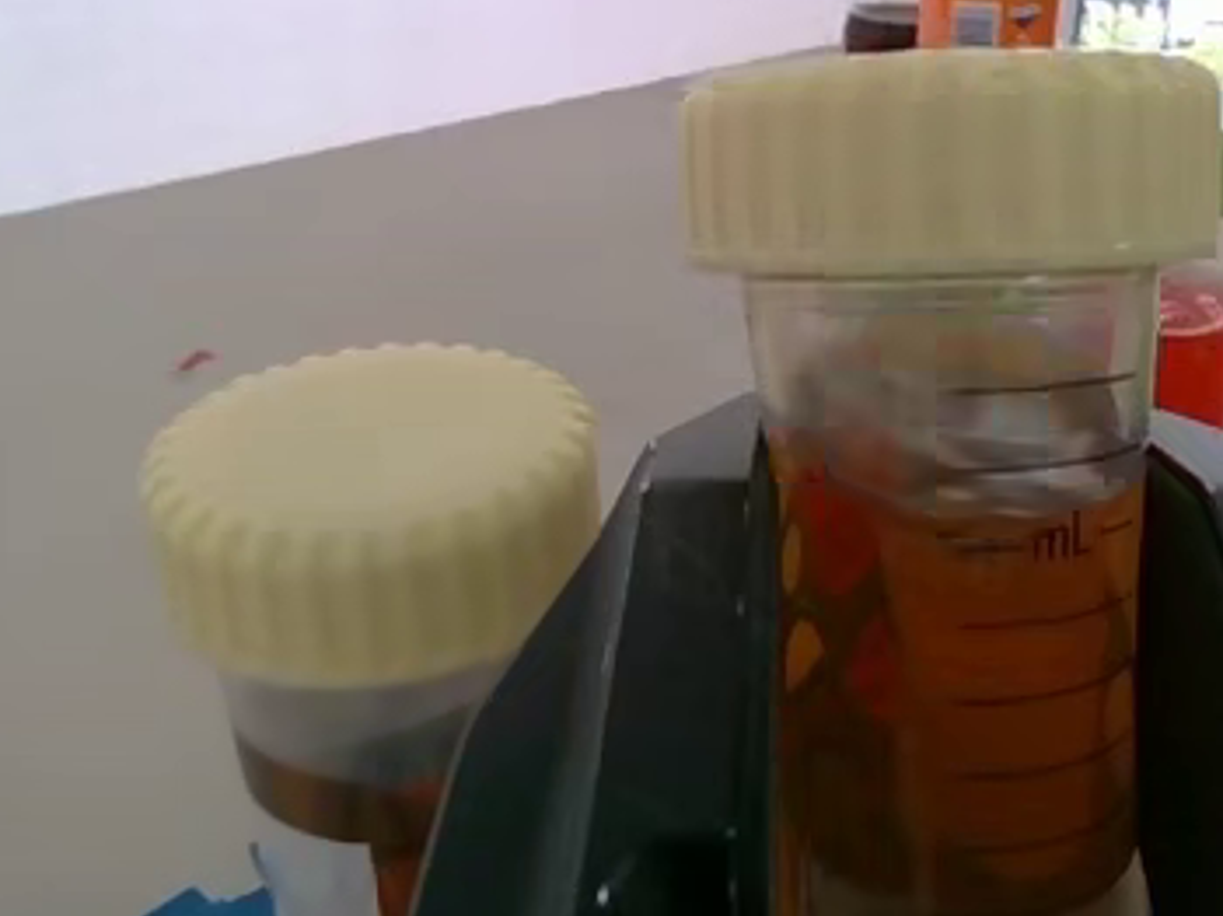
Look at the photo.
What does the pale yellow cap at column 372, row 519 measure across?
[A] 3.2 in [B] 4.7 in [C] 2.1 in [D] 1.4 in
[D]

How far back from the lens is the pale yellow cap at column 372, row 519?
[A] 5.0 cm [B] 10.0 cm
[B]

